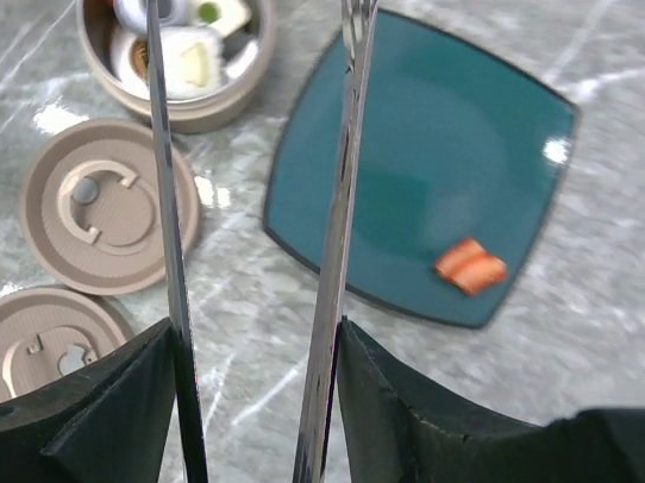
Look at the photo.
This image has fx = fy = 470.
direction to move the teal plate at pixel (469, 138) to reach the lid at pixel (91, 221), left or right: left
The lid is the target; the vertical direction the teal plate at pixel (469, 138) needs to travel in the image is down.
